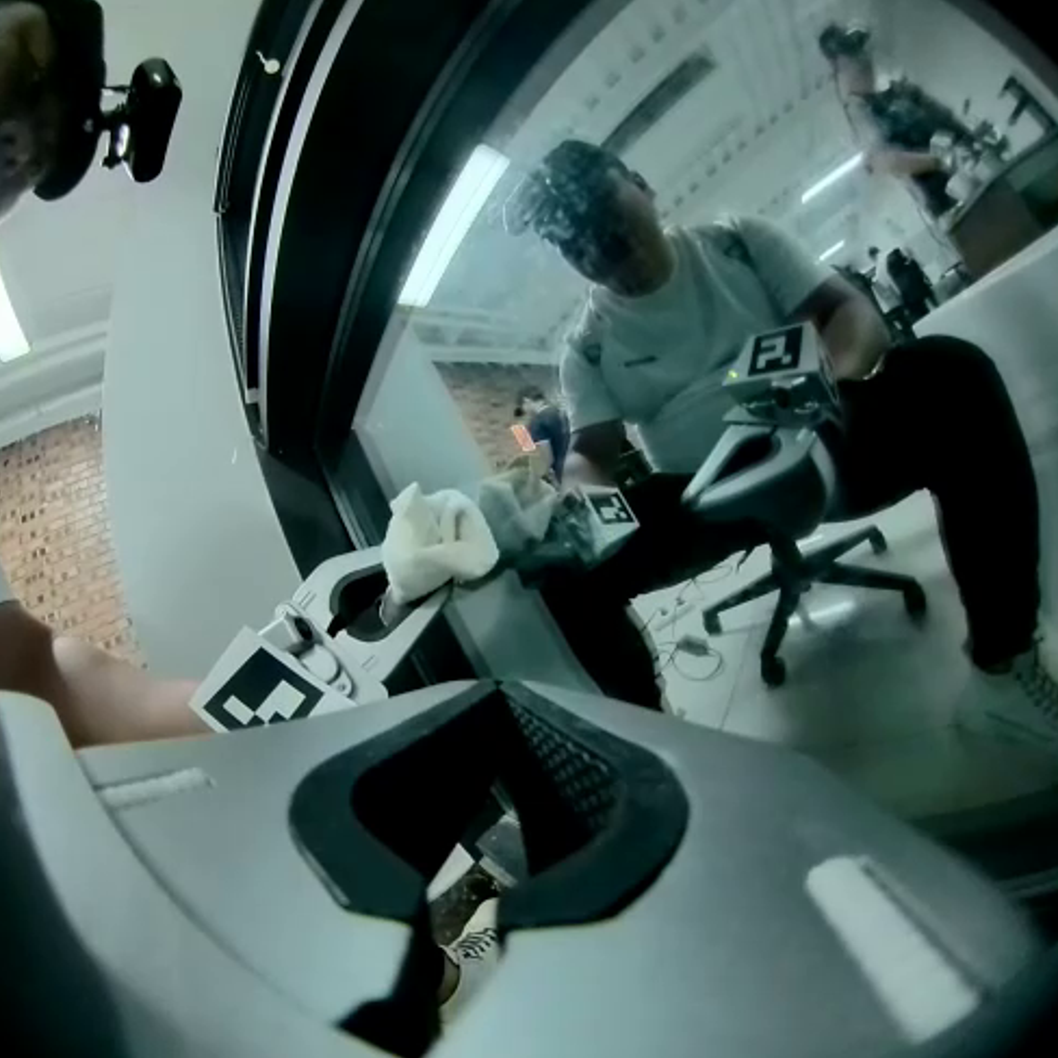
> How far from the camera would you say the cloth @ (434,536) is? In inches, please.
9 in
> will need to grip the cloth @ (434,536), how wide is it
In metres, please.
0.08 m
